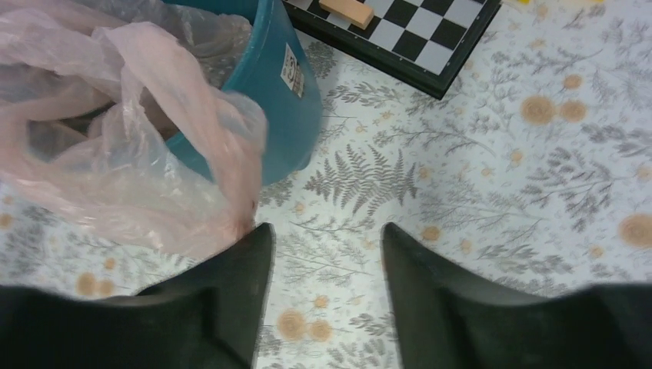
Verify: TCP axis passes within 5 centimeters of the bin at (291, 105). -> No.
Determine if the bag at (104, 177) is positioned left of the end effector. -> Yes.
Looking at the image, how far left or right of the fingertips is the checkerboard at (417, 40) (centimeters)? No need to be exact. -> Right: 12 centimeters.
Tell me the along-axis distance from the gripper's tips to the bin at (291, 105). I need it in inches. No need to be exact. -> ~7 inches.
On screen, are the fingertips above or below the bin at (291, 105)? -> Below.
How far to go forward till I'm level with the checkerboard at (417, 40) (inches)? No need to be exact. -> ~14 inches.
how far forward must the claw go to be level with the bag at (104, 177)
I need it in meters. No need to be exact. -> ~0.02 meters.
